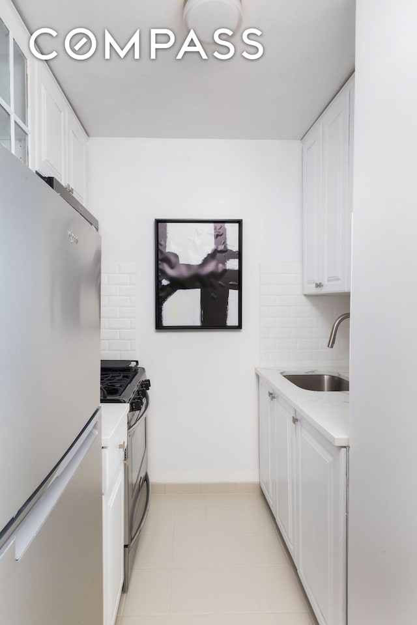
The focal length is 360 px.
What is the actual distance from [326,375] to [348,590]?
4.46 feet

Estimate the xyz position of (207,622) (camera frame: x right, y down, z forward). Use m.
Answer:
(0.00, 1.27, 1.49)

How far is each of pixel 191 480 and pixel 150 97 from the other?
2.42 m

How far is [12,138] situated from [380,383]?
5.08 ft

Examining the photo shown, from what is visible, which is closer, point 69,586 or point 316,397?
point 69,586

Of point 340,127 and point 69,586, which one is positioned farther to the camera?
point 340,127

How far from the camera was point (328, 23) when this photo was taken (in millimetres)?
1472

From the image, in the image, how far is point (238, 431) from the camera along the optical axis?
257cm

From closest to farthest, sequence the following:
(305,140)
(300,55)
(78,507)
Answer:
(78,507), (300,55), (305,140)

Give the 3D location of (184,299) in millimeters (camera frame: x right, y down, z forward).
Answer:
(-167, -91, 2488)

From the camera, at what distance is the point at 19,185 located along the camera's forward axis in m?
0.55

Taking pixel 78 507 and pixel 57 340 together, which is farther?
pixel 78 507

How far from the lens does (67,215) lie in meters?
0.76

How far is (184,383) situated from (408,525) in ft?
5.85

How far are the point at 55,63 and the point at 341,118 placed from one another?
1.42 meters

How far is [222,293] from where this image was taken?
8.21 feet

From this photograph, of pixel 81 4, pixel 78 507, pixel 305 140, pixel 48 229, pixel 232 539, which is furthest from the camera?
pixel 305 140

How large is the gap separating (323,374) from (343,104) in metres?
1.58

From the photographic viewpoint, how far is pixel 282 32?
151 cm

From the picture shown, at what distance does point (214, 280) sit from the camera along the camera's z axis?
2.49 meters

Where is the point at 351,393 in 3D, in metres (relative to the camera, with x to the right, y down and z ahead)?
(0.47, 0.27, 1.20)

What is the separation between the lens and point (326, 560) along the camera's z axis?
1307 mm

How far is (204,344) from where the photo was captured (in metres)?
2.54
